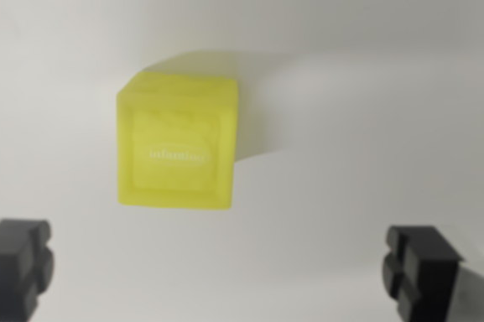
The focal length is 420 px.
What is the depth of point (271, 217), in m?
0.26
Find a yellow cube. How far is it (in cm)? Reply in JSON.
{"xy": [177, 120], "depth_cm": 19.2}
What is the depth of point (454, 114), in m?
0.24
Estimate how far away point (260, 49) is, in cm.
23.3
